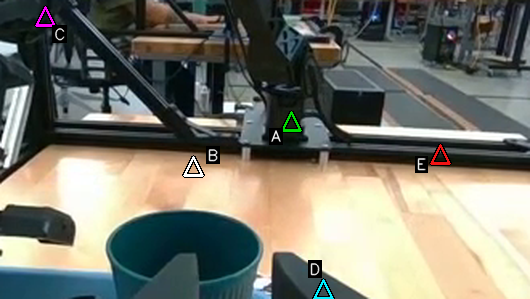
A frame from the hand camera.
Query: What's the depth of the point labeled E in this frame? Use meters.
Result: 0.75 metres
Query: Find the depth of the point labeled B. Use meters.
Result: 0.69 metres
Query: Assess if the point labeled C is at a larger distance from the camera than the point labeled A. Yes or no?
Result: no
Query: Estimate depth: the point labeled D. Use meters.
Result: 0.09 metres
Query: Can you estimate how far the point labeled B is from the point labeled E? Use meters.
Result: 0.34 metres
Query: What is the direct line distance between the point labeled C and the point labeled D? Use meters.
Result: 0.35 metres
